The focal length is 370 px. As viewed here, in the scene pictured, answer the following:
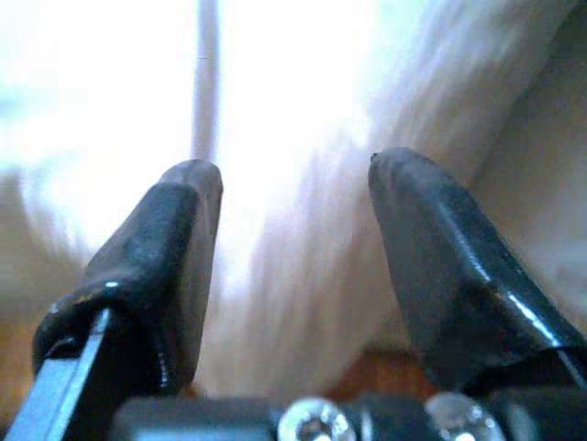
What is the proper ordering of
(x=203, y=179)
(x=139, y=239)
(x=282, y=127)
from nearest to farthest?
1. (x=139, y=239)
2. (x=203, y=179)
3. (x=282, y=127)

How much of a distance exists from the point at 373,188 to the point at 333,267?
82 millimetres

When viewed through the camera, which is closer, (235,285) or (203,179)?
(203,179)

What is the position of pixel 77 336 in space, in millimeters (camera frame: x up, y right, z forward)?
(-19, -34, 58)

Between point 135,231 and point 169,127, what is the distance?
11.7 centimetres

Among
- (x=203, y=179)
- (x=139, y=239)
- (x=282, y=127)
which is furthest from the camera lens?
(x=282, y=127)

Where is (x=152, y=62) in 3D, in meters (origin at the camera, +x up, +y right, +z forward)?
(0.071, -0.064, 0.171)

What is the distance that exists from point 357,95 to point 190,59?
0.257ft

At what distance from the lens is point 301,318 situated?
0.182m

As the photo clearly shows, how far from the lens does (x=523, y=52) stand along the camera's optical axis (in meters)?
0.184

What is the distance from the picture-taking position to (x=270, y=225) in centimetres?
16.8

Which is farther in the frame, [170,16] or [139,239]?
[170,16]

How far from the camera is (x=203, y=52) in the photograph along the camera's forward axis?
16.9 cm

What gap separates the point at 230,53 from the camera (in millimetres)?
168

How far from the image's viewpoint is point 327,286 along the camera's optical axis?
0.584ft

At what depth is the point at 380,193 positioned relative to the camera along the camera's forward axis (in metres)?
0.094

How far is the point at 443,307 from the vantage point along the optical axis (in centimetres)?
6.3

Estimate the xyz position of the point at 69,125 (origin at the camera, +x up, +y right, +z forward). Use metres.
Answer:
(0.043, -0.105, 0.174)

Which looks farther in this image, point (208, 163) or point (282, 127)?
point (282, 127)

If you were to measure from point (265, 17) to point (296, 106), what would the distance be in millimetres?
45

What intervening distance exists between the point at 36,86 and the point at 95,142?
44mm

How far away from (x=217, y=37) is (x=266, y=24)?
2.3 centimetres

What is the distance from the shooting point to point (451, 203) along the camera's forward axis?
0.214 ft
